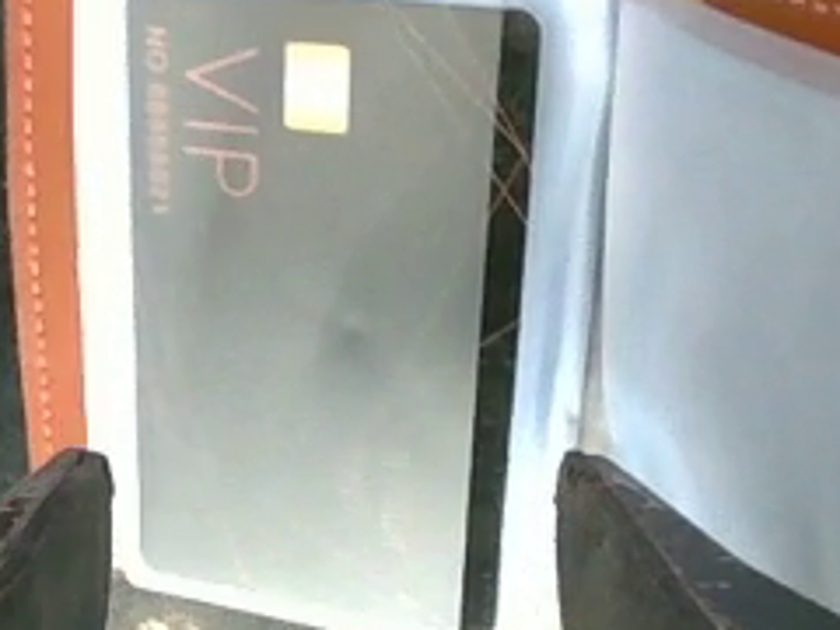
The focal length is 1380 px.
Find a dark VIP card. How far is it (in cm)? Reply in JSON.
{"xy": [327, 148], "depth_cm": 17.3}
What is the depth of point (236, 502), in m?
0.195
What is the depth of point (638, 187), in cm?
15.4
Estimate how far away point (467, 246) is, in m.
0.171
